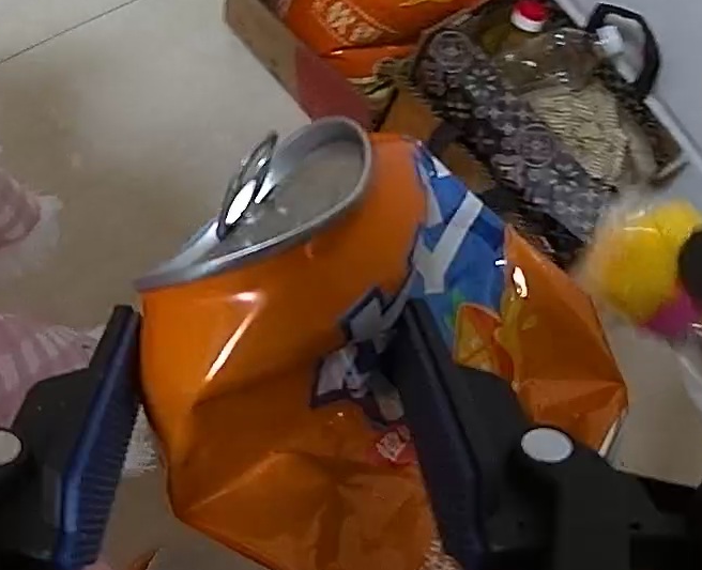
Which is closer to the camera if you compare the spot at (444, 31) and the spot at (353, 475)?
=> The spot at (353, 475).
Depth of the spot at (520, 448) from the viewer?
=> Around 81 millimetres.
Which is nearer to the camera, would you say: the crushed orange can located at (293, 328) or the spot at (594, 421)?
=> The crushed orange can located at (293, 328).
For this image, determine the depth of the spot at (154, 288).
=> Around 107 millimetres.
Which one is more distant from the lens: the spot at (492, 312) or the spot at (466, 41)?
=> The spot at (466, 41).
